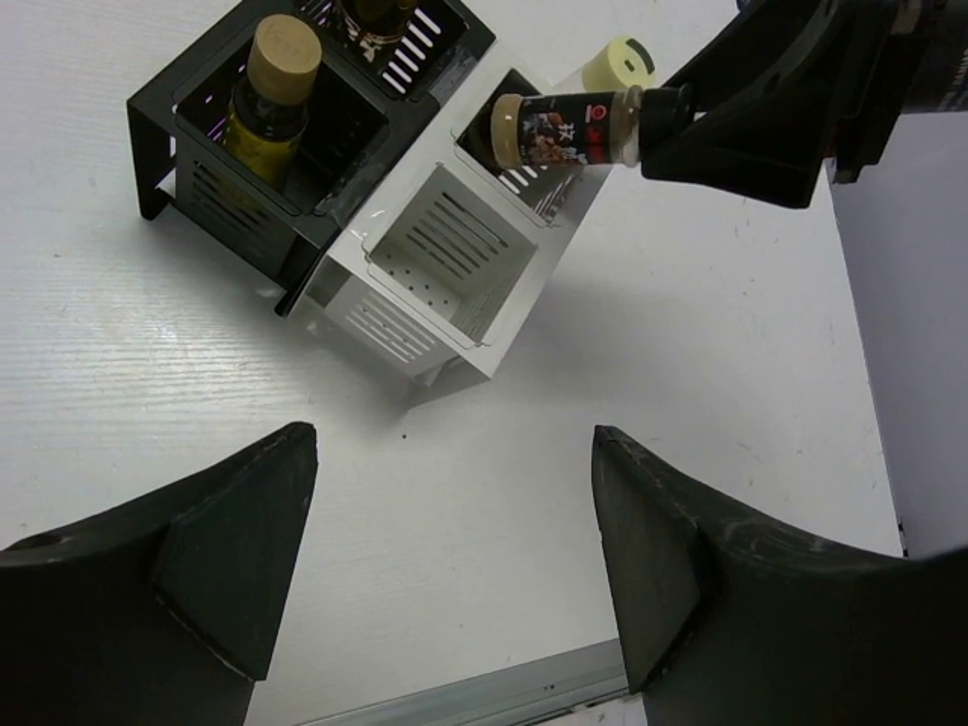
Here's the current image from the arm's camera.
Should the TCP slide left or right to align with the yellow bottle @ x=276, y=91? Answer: left
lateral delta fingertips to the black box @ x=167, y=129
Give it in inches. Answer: left 5.3in
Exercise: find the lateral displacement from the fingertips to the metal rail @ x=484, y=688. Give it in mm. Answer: right 14mm
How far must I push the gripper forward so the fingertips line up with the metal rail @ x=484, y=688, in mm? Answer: 8mm
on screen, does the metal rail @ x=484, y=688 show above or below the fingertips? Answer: below
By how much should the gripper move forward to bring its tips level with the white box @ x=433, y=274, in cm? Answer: 24.4cm
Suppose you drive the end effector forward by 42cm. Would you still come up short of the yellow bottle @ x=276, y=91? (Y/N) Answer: N
